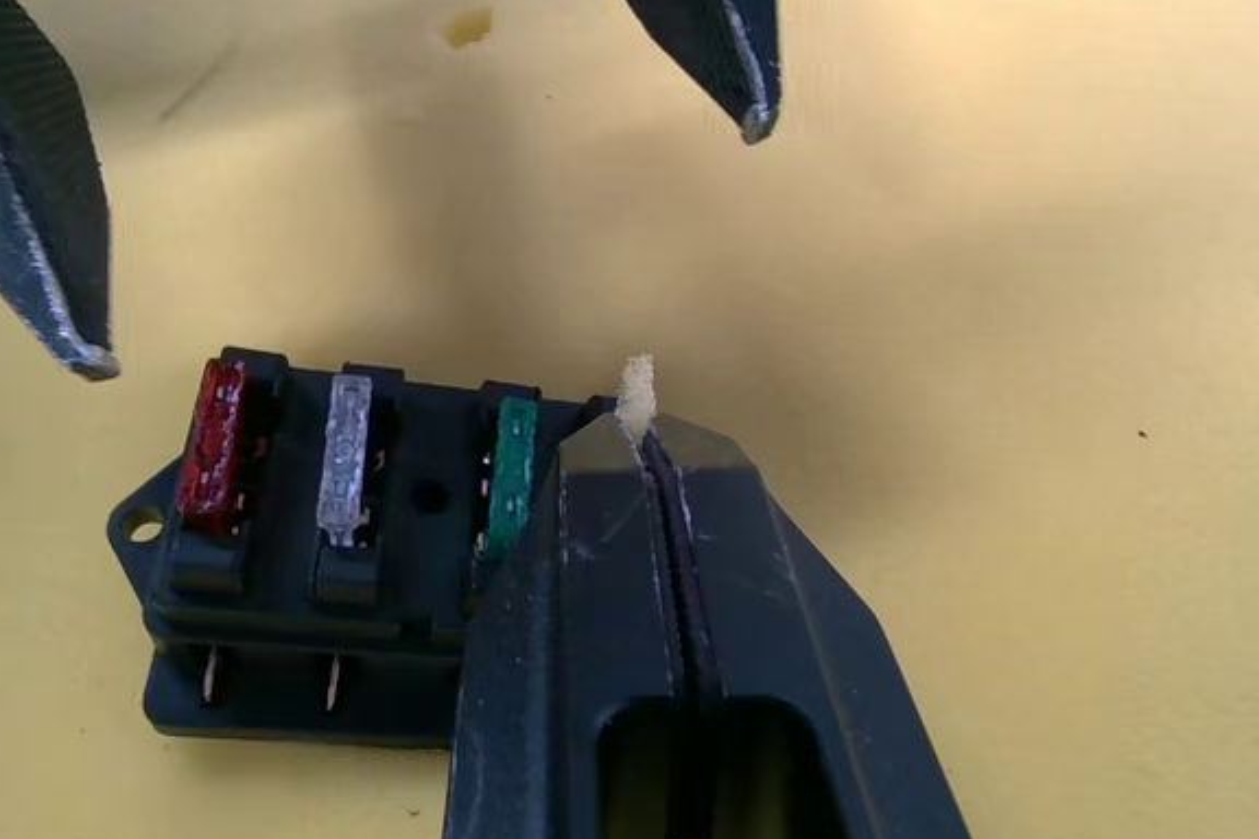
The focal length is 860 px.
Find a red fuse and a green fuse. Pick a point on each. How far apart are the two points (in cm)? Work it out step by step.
Red fuse: at (206, 499), depth ≈ 10.1 cm
Green fuse: at (512, 459), depth ≈ 10.7 cm
Gap in the image plane ≈ 3.6 cm
Depth gap = 10.7 - 10.1 = 0.6 cm
Straight-line distance = sqrt(gap in the image plane^2 + depth gap^2) = sqrt(3.6^2 + 0.6^2) = 3.6 cm
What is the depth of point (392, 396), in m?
0.115
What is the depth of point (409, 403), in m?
0.117
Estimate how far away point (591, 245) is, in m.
0.156
